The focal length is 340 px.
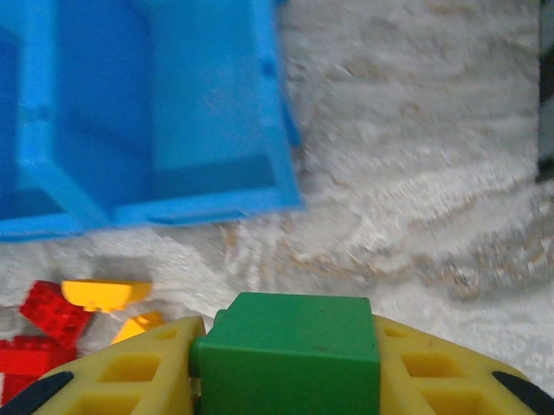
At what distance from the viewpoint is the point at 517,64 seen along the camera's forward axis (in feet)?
0.846

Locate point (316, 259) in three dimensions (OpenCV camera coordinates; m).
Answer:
(0.030, 0.041, 0.269)

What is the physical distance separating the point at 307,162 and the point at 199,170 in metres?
0.095

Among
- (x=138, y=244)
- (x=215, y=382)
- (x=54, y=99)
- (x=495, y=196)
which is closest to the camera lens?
(x=215, y=382)

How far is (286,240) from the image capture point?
276 mm

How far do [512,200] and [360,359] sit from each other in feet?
0.788

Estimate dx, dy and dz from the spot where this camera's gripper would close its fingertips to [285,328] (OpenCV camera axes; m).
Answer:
(0.000, -0.009, -0.020)

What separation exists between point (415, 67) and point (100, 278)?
12.92 inches

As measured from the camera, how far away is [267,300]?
3.40 inches

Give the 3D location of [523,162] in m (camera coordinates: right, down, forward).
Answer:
(0.181, -0.033, 0.247)

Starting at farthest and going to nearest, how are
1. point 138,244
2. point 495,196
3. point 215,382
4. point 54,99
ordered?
point 138,244
point 495,196
point 54,99
point 215,382

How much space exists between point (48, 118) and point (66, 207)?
0.063m

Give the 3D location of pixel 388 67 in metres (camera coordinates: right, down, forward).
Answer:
(0.091, -0.116, 0.278)

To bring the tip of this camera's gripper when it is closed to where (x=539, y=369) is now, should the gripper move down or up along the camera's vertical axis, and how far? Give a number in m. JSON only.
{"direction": "down", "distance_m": 0.075}

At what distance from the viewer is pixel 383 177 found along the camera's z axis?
0.267 m

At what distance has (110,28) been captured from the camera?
27.3cm

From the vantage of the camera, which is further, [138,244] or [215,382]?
[138,244]

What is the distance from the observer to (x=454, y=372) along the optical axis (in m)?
0.063

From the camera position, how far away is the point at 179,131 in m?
0.307

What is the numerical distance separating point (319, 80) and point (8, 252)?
0.342 meters

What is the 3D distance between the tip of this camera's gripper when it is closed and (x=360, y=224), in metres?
0.185

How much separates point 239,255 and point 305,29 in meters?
0.207

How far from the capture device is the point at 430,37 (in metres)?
0.274

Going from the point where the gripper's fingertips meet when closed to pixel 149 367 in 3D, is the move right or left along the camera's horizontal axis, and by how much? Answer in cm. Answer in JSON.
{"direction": "left", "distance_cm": 2.8}

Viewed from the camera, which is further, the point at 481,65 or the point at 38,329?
the point at 38,329

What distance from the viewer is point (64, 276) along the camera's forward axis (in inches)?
12.38

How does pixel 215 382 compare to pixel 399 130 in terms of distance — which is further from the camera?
pixel 399 130
